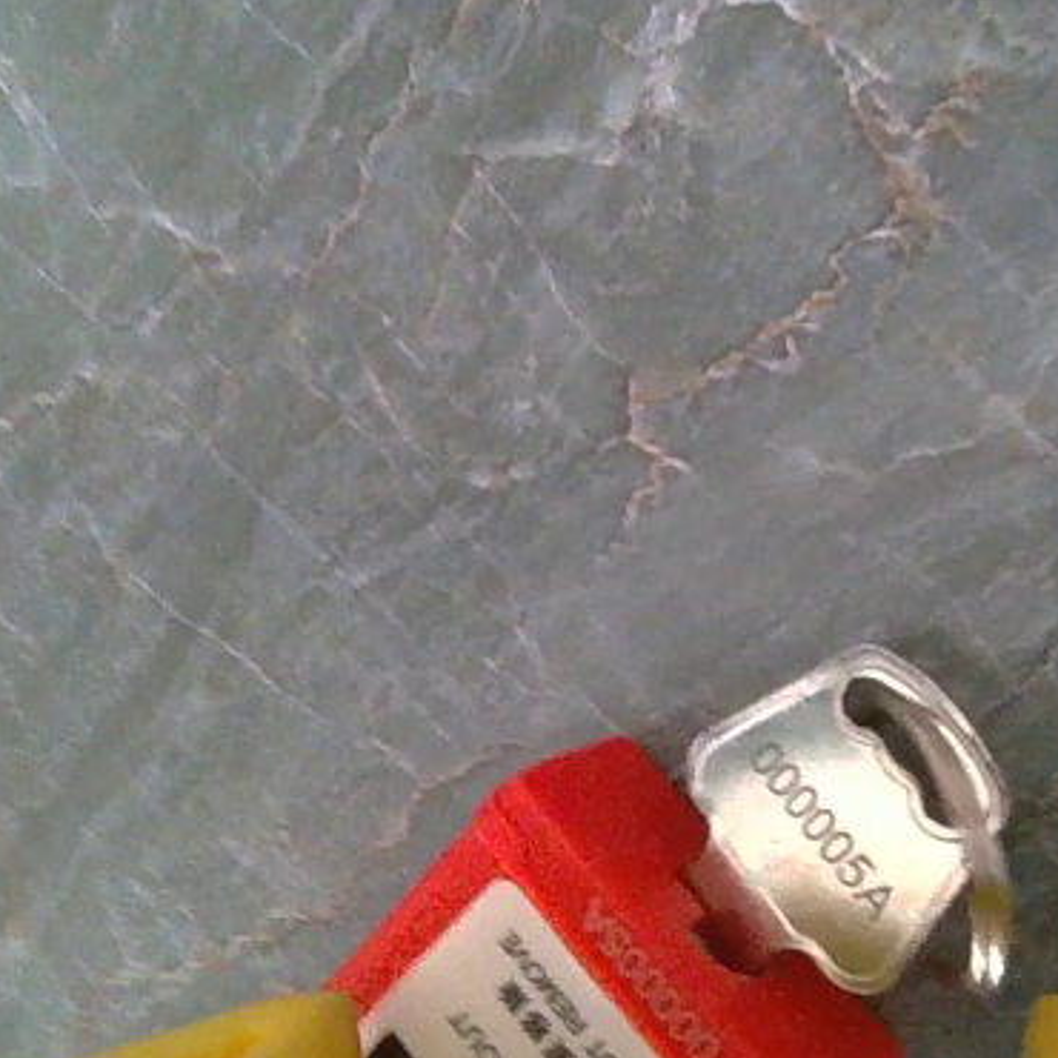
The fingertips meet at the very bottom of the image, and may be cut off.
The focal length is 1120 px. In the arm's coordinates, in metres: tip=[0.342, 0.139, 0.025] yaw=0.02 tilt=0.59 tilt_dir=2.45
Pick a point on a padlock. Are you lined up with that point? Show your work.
Padlock: at (707, 1050)
Where the gripper would land: (693, 1046)
Error right in the image ≈ 0.005 m
Error up in the image ≈ 0.005 m
Image right, in the arm's axes = (cos(yaw), sin(yaw)) = (cos(0.02), sin(0.02)) = (1.000, 0.020)
Image up, in the arm's axes = (-sin(yaw), cos(yaw)) = (-0.020, 1.000)
Move = error right × image right + error up × image up = 0.005 × (1.000, 0.020) + 0.005 × (-0.020, 1.000) = (0.005, 0.005) m
New position = tip + move = (0.342, 0.139) + (0.005, 0.005) = (0.347, 0.144) m
Length of the move = √(0.005² + 0.005²) = 0.007 m
Lined up (within 0.02 m)? 0.007 < 0.02, so yes
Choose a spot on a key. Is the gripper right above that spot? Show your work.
Key: at (842, 822)
Where the gripper would land: (693, 1046)
Error right in the image ≈ 0.012 m
Error up in the image ≈ 0.020 m
Image right, in the arm's axes = (cos(yaw), sin(yaw)) = (cos(0.02), sin(0.02)) = (1.000, 0.020)
Image up, in the arm's axes = (-sin(yaw), cos(yaw)) = (-0.020, 1.000)
Move = error right × image right + error up × image up = 0.012 × (1.000, 0.020) + 0.020 × (-0.020, 1.000) = (0.012, 0.020) m
New position = tip + move = (0.342, 0.139) + (0.012, 0.020) = (0.354, 0.159) m
Length of the move = √(0.012² + 0.020²) = 0.023 m
Lined up (within 0.02 m)? 0.023 ≥ 0.02, so no
